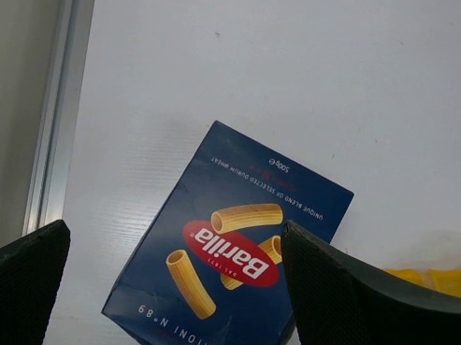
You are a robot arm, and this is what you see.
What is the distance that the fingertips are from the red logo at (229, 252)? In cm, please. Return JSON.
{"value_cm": 16.4}
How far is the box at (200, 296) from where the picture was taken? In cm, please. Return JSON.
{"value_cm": 30.1}
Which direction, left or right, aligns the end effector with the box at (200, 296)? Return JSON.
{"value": "right"}
